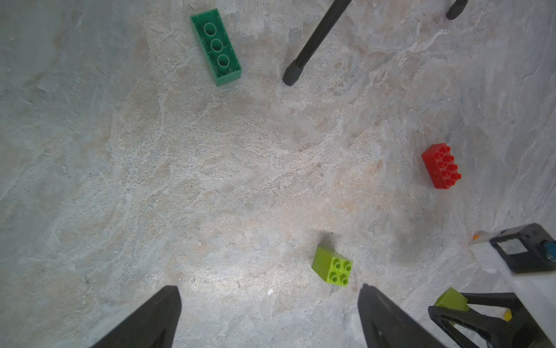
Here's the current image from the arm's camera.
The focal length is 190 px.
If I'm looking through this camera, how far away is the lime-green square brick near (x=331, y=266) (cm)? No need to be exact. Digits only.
24
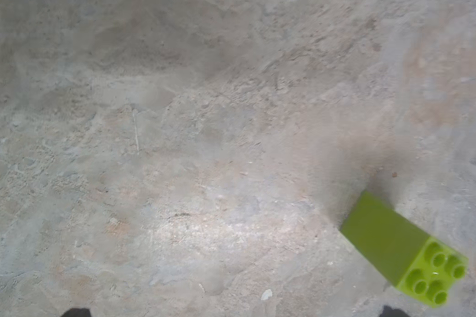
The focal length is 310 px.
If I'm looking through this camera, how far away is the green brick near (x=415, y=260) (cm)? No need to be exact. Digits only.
15
